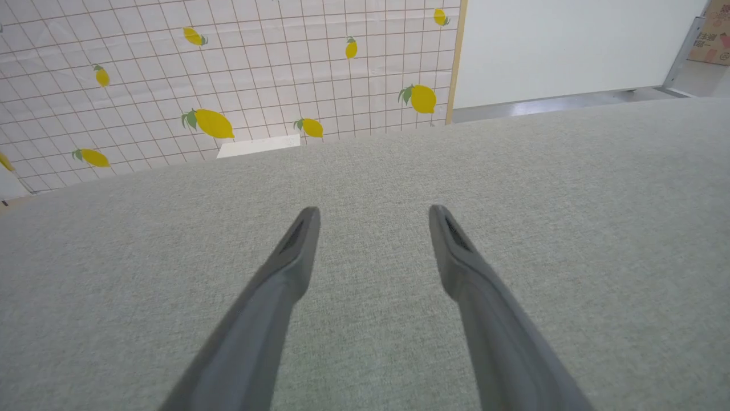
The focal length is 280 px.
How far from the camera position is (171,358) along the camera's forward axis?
0.142m

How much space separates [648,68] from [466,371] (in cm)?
168.7

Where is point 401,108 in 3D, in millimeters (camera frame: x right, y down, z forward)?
(114, -263, 843)

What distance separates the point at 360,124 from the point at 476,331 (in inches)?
32.08

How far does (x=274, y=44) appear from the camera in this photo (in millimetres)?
675

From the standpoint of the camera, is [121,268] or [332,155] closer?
[121,268]

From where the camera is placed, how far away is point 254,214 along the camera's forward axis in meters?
0.225

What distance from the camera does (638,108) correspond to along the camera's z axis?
1.202 ft

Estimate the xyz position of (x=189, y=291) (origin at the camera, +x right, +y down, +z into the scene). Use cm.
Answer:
(-10.8, 5.9, 17.3)

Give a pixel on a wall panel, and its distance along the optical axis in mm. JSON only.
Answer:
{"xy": [256, 68], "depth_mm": 699}

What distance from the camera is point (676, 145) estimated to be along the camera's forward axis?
267 millimetres

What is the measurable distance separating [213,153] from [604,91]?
1.557 metres

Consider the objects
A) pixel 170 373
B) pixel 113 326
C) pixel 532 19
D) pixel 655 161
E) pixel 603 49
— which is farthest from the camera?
pixel 603 49

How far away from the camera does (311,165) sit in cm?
27.8

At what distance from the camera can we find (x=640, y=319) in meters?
0.138

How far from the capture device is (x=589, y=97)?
1.179 meters

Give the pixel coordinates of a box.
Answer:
(258, 145)

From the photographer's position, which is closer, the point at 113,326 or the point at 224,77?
the point at 113,326

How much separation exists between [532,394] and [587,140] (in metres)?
0.319
